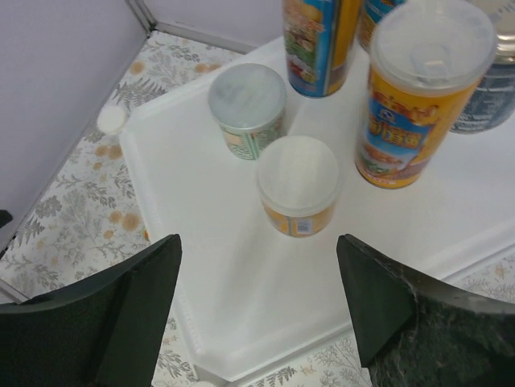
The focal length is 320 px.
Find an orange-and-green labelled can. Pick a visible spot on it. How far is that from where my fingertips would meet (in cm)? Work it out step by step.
Where the fingertips would meet: pixel (258, 236), depth ≈ 14.9 cm
Orange-and-green labelled can: pixel (319, 26), depth ≈ 23.7 cm
Forward = object depth - fingertip depth = 23.7 - 14.9 = 8.8 cm
Right of the fingertips ≈ 4.5 cm
Down from the fingertips ≈ -14.8 cm
Total distance = sqrt(forward^2 + right^2 + down^2) = sqrt(8.8^2 + 4.5^2 + (-14.8)^2) = 17.8 cm
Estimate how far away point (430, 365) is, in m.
0.066
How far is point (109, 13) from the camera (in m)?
0.760
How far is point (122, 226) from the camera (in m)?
0.664
